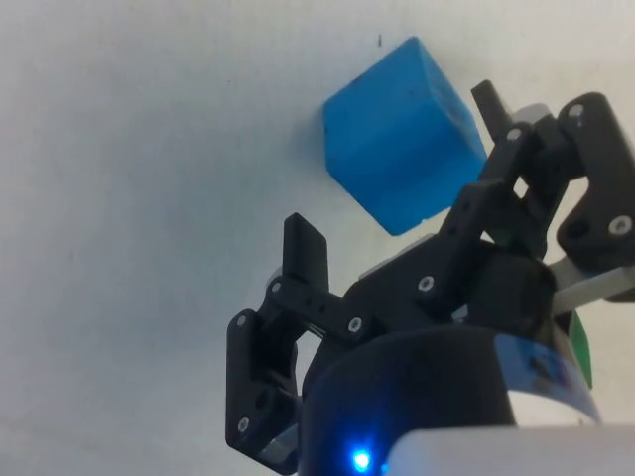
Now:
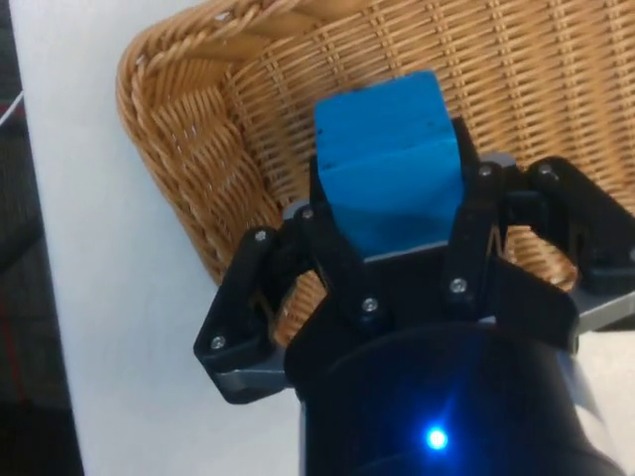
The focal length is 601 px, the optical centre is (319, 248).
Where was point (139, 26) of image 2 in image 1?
out of view
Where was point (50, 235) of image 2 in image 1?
out of view
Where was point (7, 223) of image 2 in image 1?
out of view
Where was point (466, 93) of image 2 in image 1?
out of view
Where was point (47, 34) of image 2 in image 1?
out of view
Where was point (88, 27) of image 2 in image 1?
out of view
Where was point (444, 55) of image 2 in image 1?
out of view
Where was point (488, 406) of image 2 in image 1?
on the gripper
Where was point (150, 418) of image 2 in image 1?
out of view
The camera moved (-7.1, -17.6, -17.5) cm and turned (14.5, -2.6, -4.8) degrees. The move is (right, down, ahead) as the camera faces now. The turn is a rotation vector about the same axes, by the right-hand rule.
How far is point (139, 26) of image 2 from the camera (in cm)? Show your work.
Match in image 1: out of view, so can't triangulate
Depth by eye: about 31.0 cm
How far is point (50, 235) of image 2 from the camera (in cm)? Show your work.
Match in image 1: out of view, so can't triangulate
Depth by eye: about 37.2 cm
